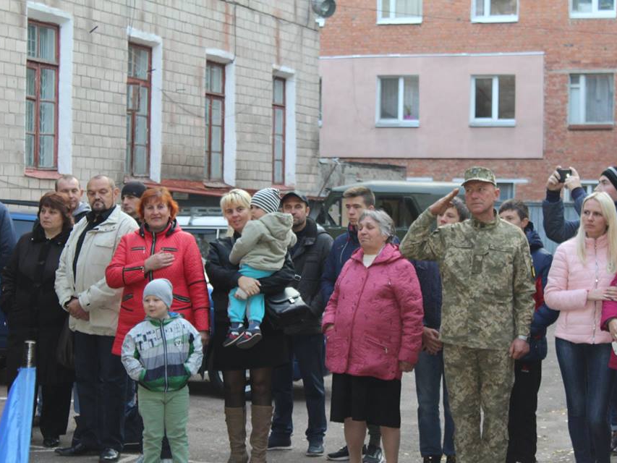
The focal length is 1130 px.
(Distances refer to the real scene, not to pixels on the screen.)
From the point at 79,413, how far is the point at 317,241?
2.28m

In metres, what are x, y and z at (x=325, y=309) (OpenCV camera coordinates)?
(0.12, 0.59, 8.41)

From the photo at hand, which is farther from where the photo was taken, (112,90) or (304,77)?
(304,77)

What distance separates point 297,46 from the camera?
23.4 m

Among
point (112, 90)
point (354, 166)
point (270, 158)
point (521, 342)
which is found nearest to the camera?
point (521, 342)

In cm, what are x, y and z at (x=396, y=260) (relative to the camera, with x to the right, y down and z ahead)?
(59, 20, 761)

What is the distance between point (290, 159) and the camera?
23879mm

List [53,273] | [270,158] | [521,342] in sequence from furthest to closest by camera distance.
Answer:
[270,158], [53,273], [521,342]

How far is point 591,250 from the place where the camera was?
7540mm

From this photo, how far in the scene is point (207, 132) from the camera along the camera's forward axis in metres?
21.5

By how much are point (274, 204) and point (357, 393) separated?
160cm

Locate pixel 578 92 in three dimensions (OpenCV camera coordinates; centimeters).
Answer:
(823, -425, 3434)

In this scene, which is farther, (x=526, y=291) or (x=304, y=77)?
(x=304, y=77)

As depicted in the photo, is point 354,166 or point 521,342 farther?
point 354,166

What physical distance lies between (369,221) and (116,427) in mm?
2456

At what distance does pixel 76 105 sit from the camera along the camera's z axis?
18.0m

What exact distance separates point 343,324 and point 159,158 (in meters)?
12.9

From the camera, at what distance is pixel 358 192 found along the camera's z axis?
860cm

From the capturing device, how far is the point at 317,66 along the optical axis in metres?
24.2

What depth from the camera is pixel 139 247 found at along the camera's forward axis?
8.03 metres

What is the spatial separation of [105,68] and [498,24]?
61.7 feet

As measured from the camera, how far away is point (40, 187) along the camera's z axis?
17299 mm

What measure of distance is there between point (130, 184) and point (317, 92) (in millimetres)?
15132
